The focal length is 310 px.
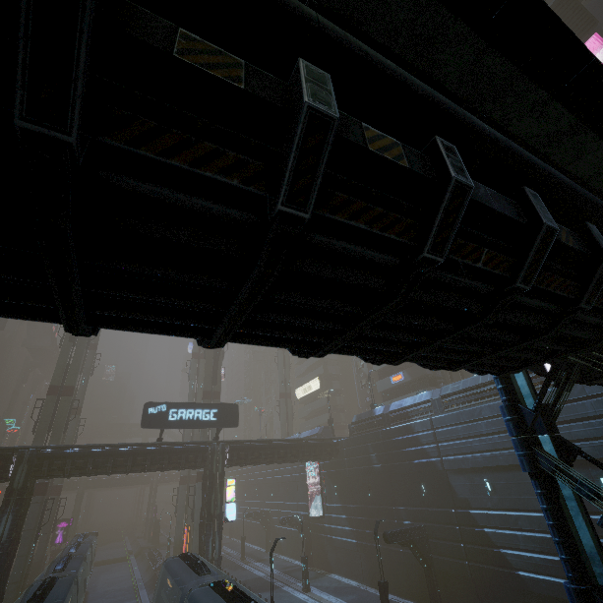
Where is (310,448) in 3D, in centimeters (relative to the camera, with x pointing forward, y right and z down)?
(3225, 95, 1520)

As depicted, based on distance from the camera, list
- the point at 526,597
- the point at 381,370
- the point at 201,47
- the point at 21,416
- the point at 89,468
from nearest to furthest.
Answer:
the point at 201,47, the point at 526,597, the point at 89,468, the point at 381,370, the point at 21,416

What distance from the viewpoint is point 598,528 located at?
48.0 ft

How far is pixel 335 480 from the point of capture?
33370 mm

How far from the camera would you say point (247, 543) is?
50698mm

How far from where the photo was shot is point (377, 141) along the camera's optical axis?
2.43 metres

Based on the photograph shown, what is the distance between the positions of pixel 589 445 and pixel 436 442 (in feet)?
31.3

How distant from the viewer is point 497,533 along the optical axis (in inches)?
726

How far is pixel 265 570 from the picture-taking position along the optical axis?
1359 inches

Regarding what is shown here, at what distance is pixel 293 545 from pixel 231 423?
918 inches

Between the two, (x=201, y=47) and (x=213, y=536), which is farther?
(x=213, y=536)

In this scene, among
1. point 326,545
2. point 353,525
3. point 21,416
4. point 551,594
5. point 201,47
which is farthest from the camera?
point 21,416

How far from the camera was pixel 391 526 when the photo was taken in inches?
1002

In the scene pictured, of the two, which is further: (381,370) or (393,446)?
(381,370)

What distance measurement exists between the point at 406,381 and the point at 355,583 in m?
20.8

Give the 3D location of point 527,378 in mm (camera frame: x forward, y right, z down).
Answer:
(7264, 5295, 1807)

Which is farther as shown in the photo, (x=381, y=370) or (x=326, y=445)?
(x=381, y=370)

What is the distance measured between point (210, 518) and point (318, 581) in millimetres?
12860

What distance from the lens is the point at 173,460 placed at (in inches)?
1030

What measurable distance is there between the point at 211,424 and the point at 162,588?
10.4 meters

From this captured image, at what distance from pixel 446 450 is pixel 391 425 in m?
6.16

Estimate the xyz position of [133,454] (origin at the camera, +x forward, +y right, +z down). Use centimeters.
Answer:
(2516, -1343, 1233)

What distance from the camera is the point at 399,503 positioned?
25.4 metres
